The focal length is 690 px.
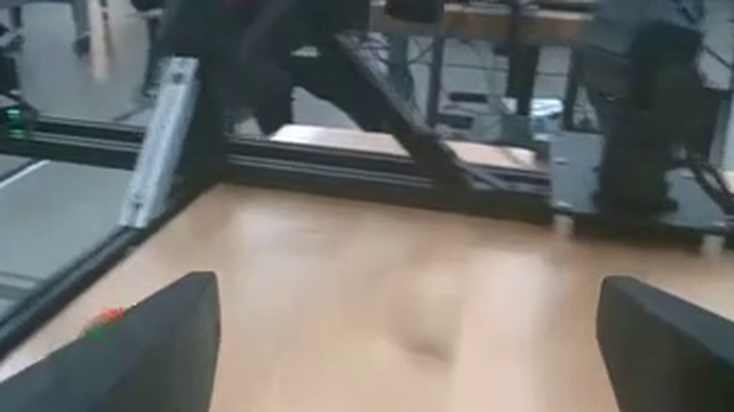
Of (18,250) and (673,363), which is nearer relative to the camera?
(673,363)

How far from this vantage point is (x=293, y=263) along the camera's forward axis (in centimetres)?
47.7

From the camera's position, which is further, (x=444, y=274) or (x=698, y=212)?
(x=698, y=212)

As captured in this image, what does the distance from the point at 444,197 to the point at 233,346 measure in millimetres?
245

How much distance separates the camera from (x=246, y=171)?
60.4 cm

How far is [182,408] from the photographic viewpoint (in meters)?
0.09

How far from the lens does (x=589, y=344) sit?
1.319 feet

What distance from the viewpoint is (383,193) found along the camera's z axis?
57.7 cm

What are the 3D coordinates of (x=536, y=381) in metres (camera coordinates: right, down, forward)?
(0.090, 0.093, 0.368)

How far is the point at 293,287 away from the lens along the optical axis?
0.45 metres

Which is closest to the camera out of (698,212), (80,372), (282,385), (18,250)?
(80,372)

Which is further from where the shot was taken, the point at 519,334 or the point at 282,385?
the point at 519,334

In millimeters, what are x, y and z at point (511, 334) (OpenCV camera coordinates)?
(85, 76, 410)

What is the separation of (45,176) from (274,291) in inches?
104.58

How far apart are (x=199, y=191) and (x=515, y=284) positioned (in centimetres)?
27.9

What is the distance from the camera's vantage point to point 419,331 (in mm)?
405

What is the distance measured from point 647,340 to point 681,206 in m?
0.49

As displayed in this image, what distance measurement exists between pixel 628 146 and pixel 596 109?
3.8 centimetres

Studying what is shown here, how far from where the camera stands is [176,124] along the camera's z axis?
553 millimetres

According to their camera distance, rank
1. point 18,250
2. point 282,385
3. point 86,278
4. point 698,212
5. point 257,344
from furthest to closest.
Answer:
point 18,250
point 698,212
point 86,278
point 257,344
point 282,385

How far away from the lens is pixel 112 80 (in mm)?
3762

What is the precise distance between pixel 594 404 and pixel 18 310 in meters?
0.33

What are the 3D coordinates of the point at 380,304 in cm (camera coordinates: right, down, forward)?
(0.8, 6.2, 43.4)
